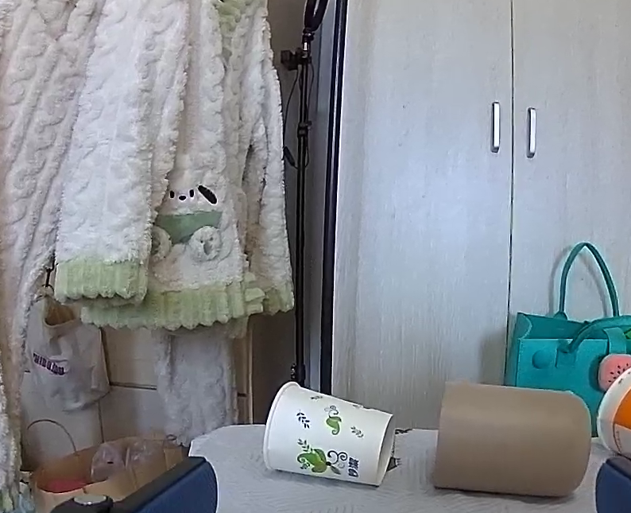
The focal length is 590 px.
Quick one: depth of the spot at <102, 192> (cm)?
69.4 centimeters.
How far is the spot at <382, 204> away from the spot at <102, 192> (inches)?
22.5 inches.
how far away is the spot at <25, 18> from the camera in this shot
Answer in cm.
83.8 centimeters.
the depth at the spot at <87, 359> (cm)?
124.4 centimeters.
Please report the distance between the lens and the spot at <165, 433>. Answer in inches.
43.2 inches.
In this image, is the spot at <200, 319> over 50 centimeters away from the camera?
Yes.
